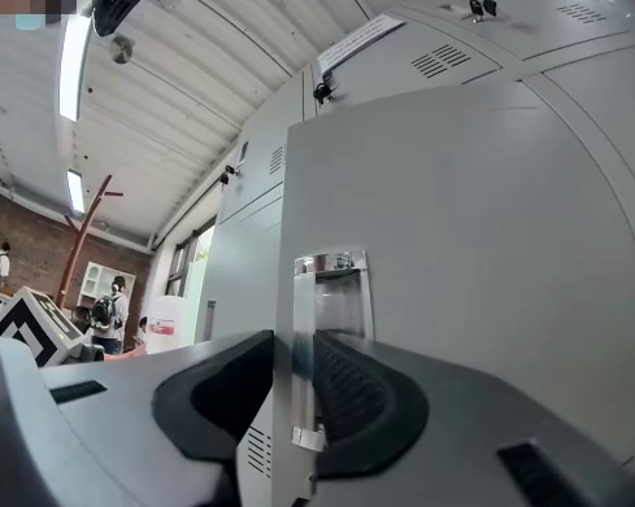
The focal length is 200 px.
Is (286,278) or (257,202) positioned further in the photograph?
(257,202)

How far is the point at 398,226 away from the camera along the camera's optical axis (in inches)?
4.48

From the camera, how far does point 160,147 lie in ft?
5.159

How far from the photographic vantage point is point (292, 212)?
0.440ft

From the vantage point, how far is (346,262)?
116 millimetres

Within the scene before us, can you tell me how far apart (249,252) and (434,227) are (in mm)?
257

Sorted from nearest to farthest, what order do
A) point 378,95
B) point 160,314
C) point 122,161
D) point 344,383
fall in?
point 344,383 → point 378,95 → point 160,314 → point 122,161

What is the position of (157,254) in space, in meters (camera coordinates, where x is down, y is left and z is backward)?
(0.088, 3.221, -3.218)

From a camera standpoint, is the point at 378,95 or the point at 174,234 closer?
the point at 378,95

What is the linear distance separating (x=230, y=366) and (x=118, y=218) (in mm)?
4755

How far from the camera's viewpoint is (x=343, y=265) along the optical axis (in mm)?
116

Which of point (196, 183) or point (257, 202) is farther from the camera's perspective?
point (196, 183)

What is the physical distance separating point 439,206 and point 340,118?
10.7 centimetres

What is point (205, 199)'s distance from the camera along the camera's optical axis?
6.880 ft

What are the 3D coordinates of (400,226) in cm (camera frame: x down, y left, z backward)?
(-1.6, -5.0, -11.3)

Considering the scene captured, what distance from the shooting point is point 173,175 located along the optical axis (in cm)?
200.8

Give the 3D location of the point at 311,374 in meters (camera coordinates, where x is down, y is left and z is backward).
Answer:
(0.070, 0.002, -0.106)

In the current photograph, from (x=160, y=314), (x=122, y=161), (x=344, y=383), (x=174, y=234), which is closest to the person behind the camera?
(x=344, y=383)

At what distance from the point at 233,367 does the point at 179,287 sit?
334.8 centimetres

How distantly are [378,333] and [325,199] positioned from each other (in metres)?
0.090

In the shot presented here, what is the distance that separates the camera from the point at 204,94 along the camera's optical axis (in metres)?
1.186

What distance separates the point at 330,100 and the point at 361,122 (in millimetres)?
220

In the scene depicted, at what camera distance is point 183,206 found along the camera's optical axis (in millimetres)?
2367
